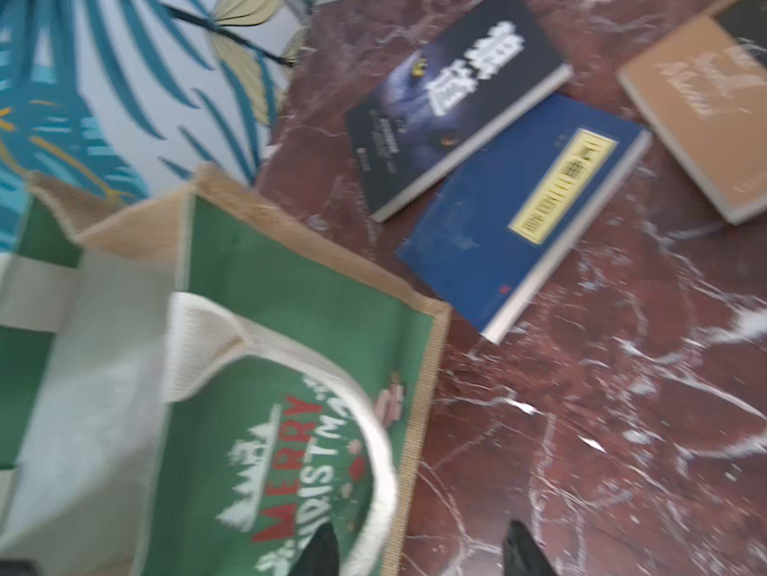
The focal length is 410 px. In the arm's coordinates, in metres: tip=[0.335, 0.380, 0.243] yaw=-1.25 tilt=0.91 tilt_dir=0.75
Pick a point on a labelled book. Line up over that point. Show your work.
Labelled book: at (489, 67)
Where the gripper would land: (573, 492)
Error right in the picture ≈ -0.030 m
Error up in the picture ≈ 0.335 m
Picture right, in the arm's axes = (cos(yaw), sin(yaw)) = (cos(-1.25), sin(-1.25)) = (0.315, -0.949)
Picture up, in the arm's axes = (-sin(yaw), cos(yaw)) = (0.949, 0.315)
Move = error right × picture right + error up × picture up = -0.030 × (0.315, -0.949) + 0.335 × (0.949, 0.315) = (0.308, 0.134) m
New position = tip + move = (0.335, 0.380) + (0.308, 0.134) = (0.643, 0.514) m
Length of the move = √(0.308² + 0.134²) = 0.336 m
Already lined up (within 0.02 m)? 0.336 ≥ 0.02, so no
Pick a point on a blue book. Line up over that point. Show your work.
Blue book: at (514, 210)
Where the gripper would land: (573, 492)
Error right in the picture ≈ -0.021 m
Error up in the picture ≈ 0.201 m
Picture right, in the arm's axes = (cos(yaw), sin(yaw)) = (cos(-1.25), sin(-1.25)) = (0.315, -0.949)
Picture up, in the arm's axes = (-sin(yaw), cos(yaw)) = (0.949, 0.315)
Move = error right × picture right + error up × picture up = -0.021 × (0.315, -0.949) + 0.201 × (0.949, 0.315) = (0.184, 0.083) m
New position = tip + move = (0.335, 0.380) + (0.184, 0.083) = (0.519, 0.463) m
Length of the move = √(0.184² + 0.083²) = 0.202 m
Already lined up (within 0.02 m)? 0.202 ≥ 0.02, so no
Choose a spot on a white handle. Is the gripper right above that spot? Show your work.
White handle: at (213, 337)
Where the gripper would land: (573, 492)
Error right in the picture ≈ -0.098 m
Error up in the picture ≈ 0.060 m
Picture right, in the arm's axes = (cos(yaw), sin(yaw)) = (cos(-1.25), sin(-1.25)) = (0.315, -0.949)
Picture up, in the arm's axes = (-sin(yaw), cos(yaw)) = (0.949, 0.315)
Move = error right × picture right + error up × picture up = -0.098 × (0.315, -0.949) + 0.060 × (0.949, 0.315) = (0.026, 0.112) m
New position = tip + move = (0.335, 0.380) + (0.026, 0.112) = (0.361, 0.492) m
Length of the move = √(0.026² + 0.112²) = 0.115 m
Lined up (within 0.02 m)? 0.115 ≥ 0.02, so no
